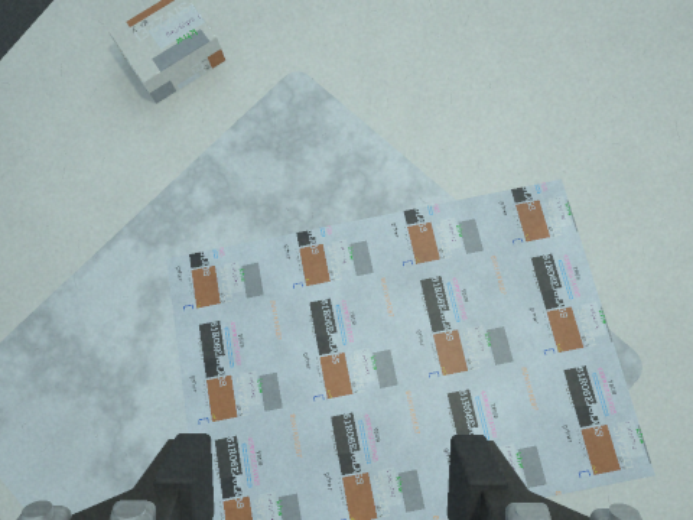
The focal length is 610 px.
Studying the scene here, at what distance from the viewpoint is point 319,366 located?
0.426 m

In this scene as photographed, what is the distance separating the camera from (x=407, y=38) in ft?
1.610

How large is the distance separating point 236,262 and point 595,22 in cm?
33.8

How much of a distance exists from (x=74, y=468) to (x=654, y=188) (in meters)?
0.455

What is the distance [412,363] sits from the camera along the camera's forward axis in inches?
16.72

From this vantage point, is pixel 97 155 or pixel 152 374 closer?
pixel 152 374

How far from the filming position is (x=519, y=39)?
487 millimetres

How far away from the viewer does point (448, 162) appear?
463mm

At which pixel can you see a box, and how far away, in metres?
[168,46], 0.459 metres

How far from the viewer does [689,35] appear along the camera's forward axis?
0.483m

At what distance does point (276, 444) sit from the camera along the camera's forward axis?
41.4 centimetres

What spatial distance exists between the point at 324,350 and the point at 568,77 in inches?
11.04

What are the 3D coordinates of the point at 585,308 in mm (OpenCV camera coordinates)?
(166, 34, 431)

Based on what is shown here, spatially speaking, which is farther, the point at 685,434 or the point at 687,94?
the point at 687,94

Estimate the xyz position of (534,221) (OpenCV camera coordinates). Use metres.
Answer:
(0.136, -0.028, 0.448)

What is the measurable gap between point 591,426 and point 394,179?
0.713ft

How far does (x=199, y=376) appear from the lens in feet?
1.400
